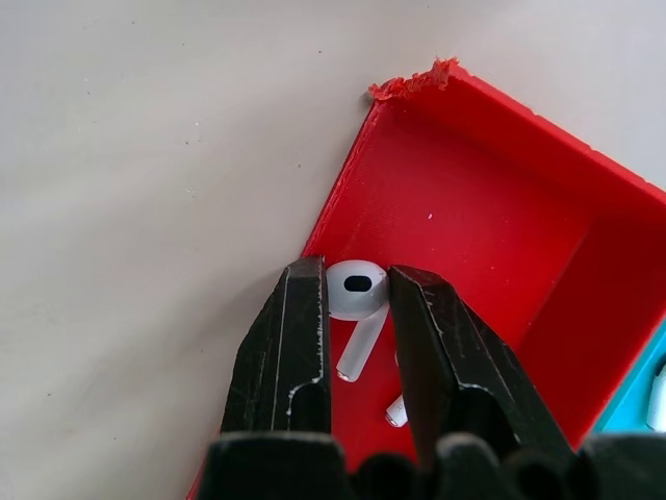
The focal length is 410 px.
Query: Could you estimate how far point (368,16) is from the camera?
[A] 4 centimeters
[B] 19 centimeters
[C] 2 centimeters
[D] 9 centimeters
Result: [D] 9 centimeters
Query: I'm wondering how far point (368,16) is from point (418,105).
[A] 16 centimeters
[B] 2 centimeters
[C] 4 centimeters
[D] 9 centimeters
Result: [B] 2 centimeters
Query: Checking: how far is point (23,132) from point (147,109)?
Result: 3 centimeters
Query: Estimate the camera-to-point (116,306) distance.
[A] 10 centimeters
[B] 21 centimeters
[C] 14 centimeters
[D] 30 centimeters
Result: [A] 10 centimeters
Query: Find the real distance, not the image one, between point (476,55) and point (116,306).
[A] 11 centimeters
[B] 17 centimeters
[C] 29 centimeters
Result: [A] 11 centimeters
